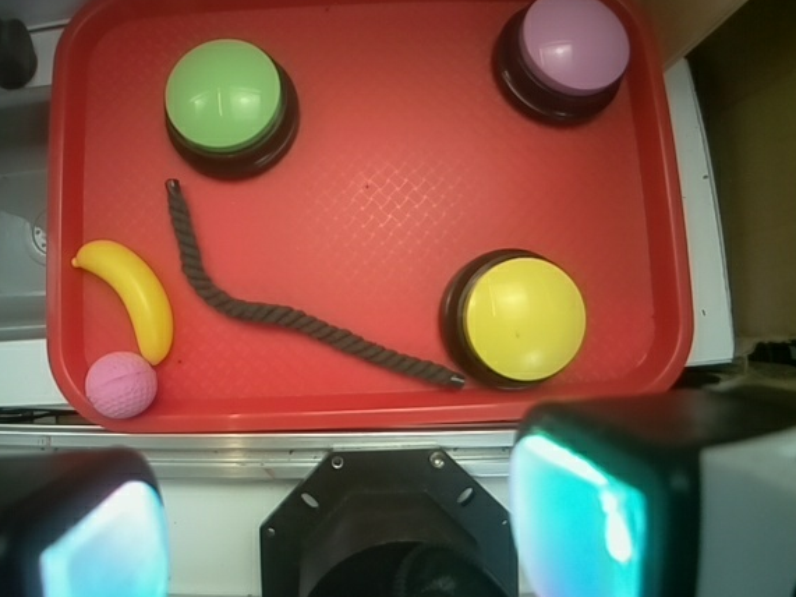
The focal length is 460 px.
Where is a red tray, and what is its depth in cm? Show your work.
Position in the image: (411, 173)
Edges: (49, 206), (677, 191)
Span in the image = √((677 − 49)² + (206 − 191)²) = 628 px
Physical span ≈ 40.8 cm
Depth = focal length × physical span / span in the image = 460 × 40.8 / 628 = 29.9 cm
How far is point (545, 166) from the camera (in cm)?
30.0
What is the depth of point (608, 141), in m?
0.302
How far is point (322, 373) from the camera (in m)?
0.290
